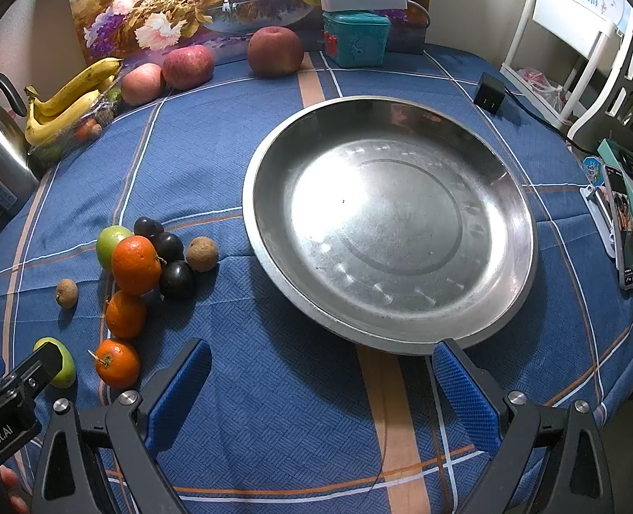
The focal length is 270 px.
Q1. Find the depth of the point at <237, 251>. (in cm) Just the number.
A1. 19.4

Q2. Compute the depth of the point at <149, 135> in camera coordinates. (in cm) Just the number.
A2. 26.2

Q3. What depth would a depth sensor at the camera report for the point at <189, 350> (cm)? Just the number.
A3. 9.2

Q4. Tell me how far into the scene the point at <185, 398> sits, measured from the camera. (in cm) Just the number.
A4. 7.9

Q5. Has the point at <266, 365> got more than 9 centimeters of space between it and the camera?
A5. Yes.

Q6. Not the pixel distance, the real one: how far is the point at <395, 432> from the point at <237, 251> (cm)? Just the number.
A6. 16.7

